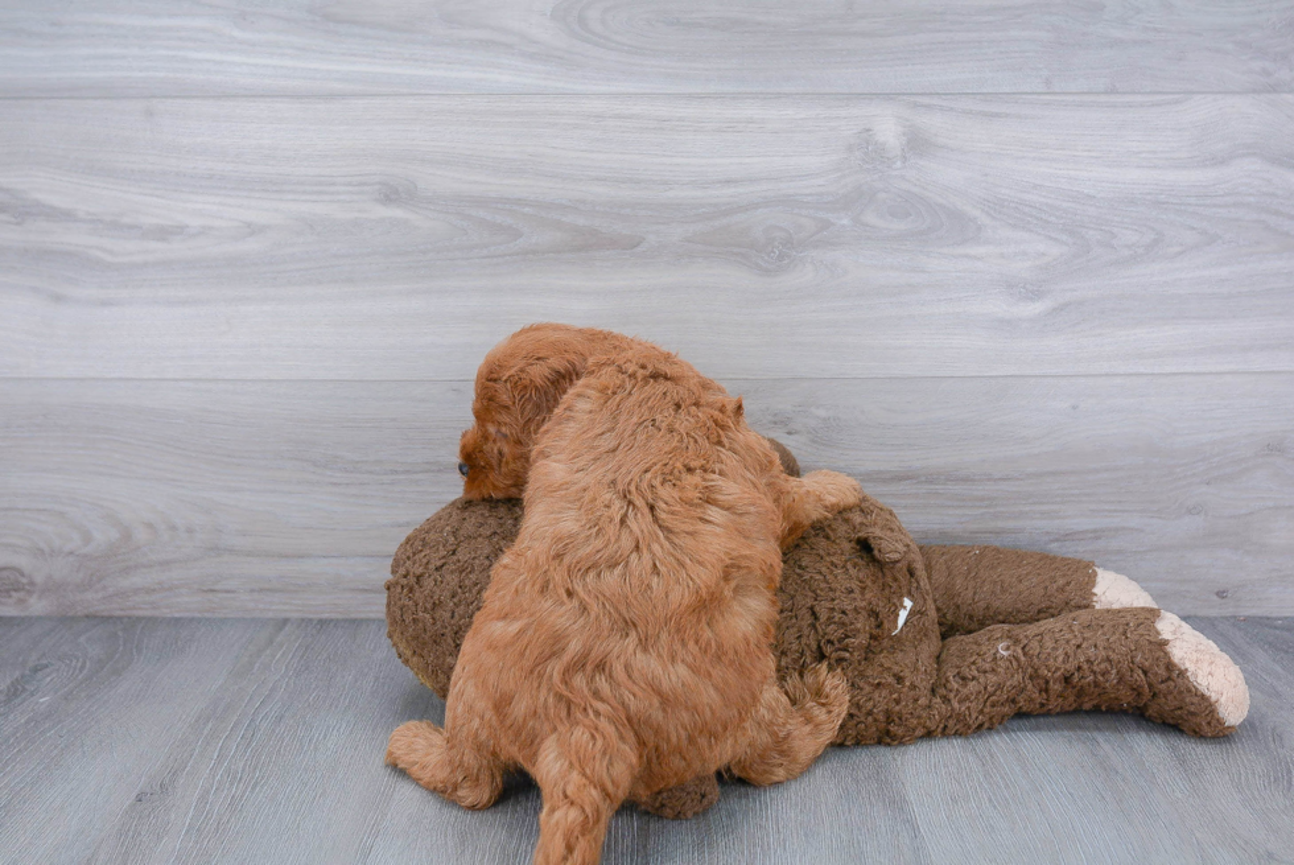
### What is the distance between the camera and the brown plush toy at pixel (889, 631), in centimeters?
80.0 cm.

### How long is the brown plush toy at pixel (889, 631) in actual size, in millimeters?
550 mm.

